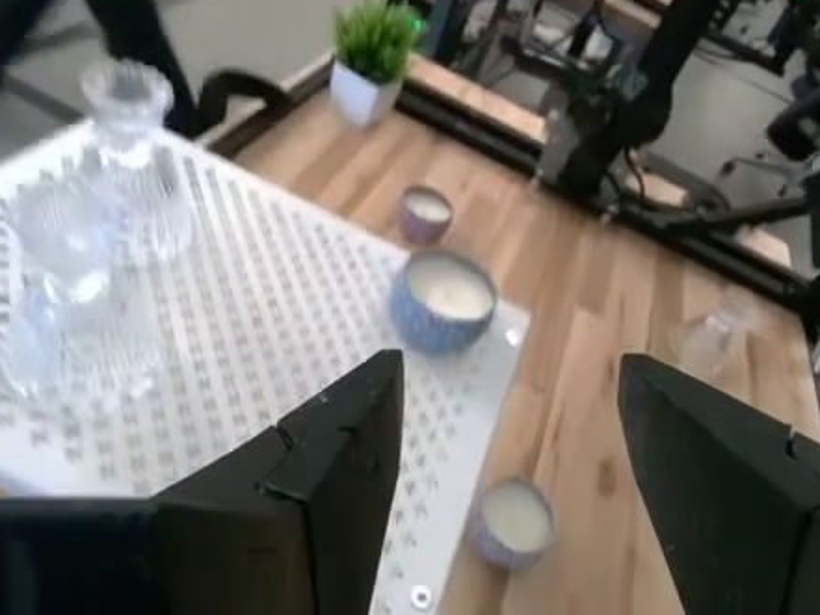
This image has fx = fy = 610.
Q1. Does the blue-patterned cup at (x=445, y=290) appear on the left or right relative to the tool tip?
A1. left

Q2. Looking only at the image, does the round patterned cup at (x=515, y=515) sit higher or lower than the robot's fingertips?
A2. Lower

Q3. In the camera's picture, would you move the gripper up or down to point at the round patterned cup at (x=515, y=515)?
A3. down

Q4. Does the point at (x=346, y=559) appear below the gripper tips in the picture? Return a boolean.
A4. True

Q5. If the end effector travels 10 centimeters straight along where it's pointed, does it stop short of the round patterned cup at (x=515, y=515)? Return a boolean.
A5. True

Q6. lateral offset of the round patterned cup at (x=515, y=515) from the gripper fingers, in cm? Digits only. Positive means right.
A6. 3.0

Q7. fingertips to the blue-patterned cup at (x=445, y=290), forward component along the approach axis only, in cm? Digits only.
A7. 23.0

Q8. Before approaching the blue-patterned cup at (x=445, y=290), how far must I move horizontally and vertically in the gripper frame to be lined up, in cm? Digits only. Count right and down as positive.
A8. -1.9, 6.6

